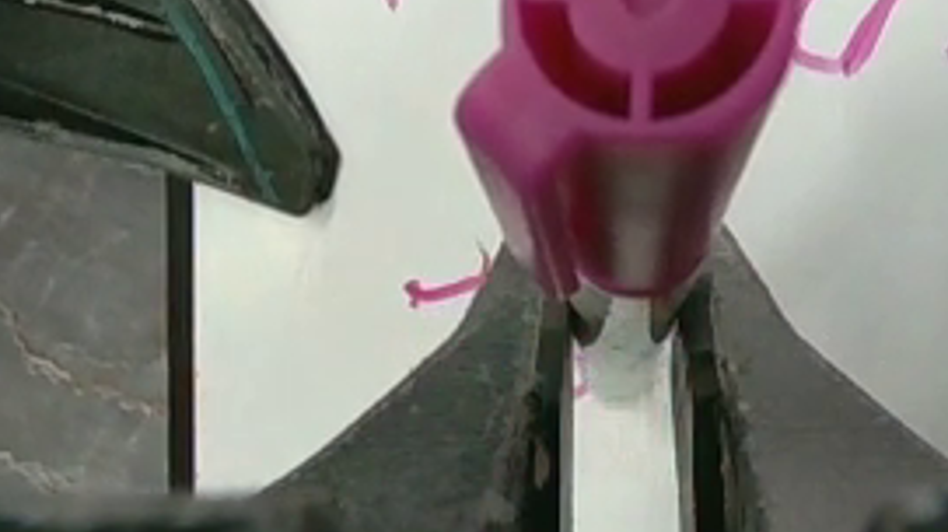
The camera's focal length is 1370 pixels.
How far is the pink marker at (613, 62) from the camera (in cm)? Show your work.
Physical size ≈ 1.2 cm
Edges: (503, 28), (767, 110)
Size in the image = √((767 − 503)² + (110 − 28)²) = 276 px
Depth = focal length × physical size / size in the image = 1370 × 1.2 / 276 = 6.0 cm
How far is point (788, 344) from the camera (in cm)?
10.8
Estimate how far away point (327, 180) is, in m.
0.227
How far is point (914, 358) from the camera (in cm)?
19.0
